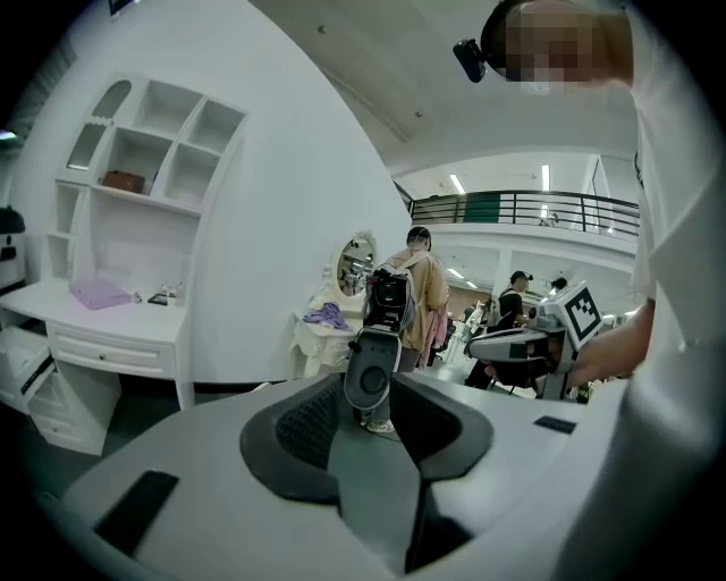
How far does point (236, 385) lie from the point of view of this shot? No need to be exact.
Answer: 109 centimetres.
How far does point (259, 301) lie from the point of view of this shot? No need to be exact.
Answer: 113 centimetres.
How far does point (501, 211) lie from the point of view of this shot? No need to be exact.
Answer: 289 centimetres.
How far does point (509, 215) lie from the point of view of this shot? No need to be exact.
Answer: 274 centimetres.
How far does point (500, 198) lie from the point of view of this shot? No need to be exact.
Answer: 292 centimetres.
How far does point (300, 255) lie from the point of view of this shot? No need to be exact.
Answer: 128 centimetres.
